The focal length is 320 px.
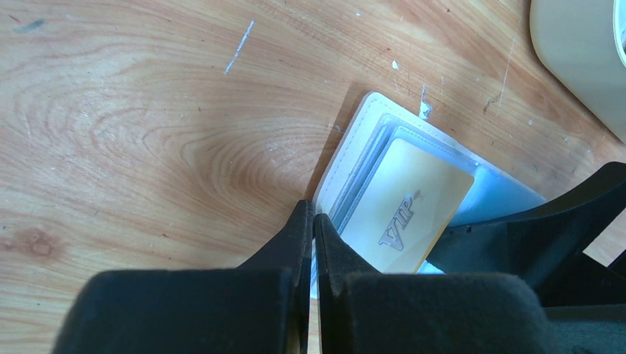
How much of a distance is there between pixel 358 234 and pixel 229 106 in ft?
0.277

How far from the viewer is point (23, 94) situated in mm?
103

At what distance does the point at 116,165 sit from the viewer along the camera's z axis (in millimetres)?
118

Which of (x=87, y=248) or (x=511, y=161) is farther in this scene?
(x=511, y=161)

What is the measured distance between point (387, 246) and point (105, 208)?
0.416 feet

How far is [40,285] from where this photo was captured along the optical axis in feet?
0.392

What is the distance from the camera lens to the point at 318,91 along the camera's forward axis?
139 mm

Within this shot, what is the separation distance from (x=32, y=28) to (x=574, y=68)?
0.752 feet

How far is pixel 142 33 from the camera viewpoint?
0.110 m

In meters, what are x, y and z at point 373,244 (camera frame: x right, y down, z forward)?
(0.028, 0.032, 0.161)

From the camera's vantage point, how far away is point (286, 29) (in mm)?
127

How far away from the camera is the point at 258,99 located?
13.0 cm

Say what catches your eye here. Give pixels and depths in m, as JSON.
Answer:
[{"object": "counter", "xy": [148, 110], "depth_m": 0.117}]

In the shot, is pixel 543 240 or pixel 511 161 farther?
pixel 511 161

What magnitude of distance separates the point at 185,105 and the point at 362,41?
0.079 meters

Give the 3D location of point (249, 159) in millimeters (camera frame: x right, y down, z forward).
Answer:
(-29, -9, 136)

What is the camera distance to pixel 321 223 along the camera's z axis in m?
0.126

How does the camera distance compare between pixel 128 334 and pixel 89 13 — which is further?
pixel 89 13
